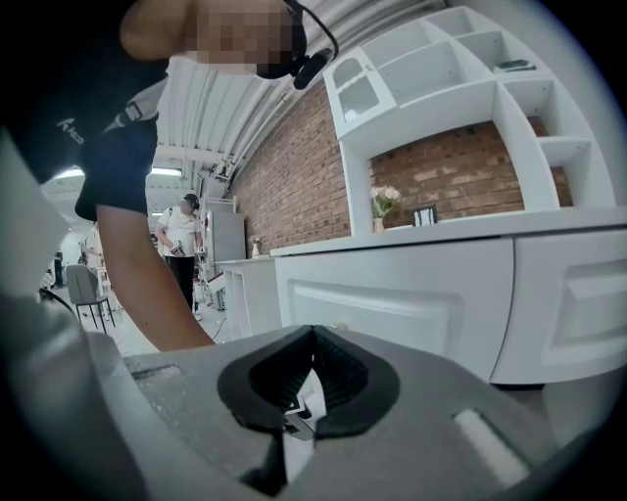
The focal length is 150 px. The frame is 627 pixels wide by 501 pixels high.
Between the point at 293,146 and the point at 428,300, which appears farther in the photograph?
the point at 293,146

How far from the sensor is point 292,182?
1.441 meters

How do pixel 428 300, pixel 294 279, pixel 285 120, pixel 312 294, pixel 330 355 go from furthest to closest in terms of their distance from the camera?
pixel 285 120, pixel 294 279, pixel 312 294, pixel 428 300, pixel 330 355

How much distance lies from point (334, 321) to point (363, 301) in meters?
0.067

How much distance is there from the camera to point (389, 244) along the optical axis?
0.151m

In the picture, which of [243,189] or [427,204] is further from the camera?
[243,189]

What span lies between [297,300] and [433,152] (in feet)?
3.051

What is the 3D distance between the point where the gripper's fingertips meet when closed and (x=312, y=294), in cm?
15.7

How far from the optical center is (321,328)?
101mm

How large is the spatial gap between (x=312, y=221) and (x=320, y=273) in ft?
3.488

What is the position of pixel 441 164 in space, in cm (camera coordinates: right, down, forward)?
(63.2, -42.2, 54.6)

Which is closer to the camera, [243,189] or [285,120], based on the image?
[285,120]

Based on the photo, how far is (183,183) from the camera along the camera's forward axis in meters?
3.101

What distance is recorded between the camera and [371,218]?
734 millimetres

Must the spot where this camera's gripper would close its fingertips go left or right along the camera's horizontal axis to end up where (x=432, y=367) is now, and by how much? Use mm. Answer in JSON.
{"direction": "right", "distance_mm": 58}

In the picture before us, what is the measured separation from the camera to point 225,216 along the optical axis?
2.136m

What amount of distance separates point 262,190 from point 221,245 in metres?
1.051

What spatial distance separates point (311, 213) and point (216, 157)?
9.117ft

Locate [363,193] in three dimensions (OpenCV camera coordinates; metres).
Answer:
(0.248, -0.284, 0.704)

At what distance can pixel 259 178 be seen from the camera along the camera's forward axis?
2.046m

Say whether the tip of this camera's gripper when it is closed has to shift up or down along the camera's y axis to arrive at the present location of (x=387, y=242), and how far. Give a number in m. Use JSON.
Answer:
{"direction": "up", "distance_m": 0.061}

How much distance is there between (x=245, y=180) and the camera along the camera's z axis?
2.510m

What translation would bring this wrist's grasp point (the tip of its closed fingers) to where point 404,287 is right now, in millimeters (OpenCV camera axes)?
(103, -12, 37)

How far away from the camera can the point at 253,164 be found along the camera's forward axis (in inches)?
88.00

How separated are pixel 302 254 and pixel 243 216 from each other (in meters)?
2.455

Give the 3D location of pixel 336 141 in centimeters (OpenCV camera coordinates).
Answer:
(17.1, -85.3, 101.3)

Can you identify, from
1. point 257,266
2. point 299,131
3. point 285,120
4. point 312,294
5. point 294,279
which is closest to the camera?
point 312,294
